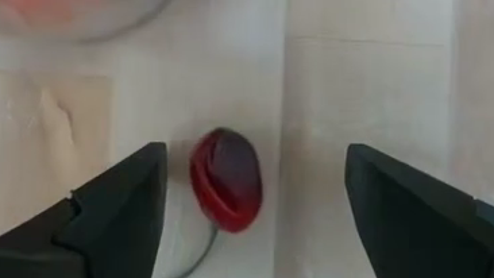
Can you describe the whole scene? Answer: A glossy, dark red object with a thin stem, which looks like a cherry, rests on a pale, whitish surface. Two black gripper fingers reach in from the bottom left and bottom right. At the top left is part of a blurry, rounded item with a reddish-orange tint, and a beige patch is visible at the left edge.
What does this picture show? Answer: It shows a shiny dark red object with a thin stem, resembling a cherry, on a pale surface between a gripper's two black fingers.
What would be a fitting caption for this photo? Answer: A dark red, cherry-like object lies between two black gripper fingers.
